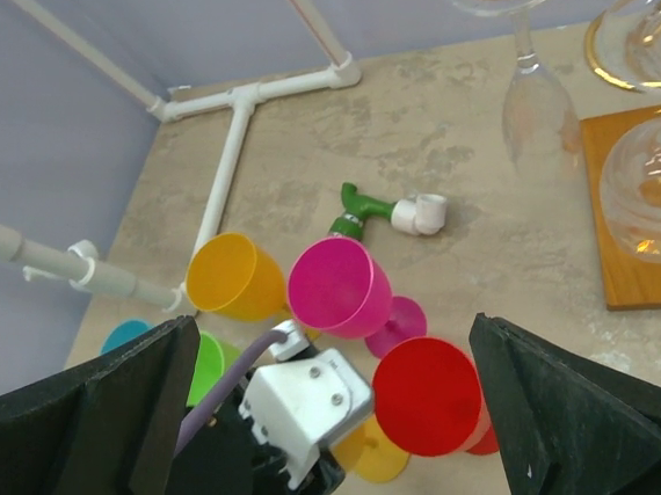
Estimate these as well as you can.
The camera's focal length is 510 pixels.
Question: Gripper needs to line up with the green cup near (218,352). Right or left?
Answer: Left

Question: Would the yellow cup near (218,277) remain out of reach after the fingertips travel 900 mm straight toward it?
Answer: No

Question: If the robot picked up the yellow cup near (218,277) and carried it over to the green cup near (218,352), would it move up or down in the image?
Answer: Down

